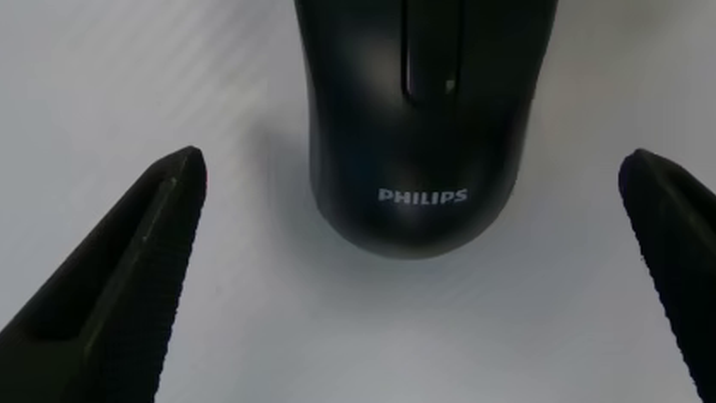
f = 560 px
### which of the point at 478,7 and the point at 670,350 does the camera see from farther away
point at 670,350

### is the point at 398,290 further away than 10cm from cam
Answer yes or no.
Yes

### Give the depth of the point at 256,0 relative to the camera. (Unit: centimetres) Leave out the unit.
14.0

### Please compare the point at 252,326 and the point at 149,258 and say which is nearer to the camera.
point at 149,258

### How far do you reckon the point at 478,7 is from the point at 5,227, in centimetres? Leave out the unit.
15.5

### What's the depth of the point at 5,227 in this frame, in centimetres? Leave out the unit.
17.3

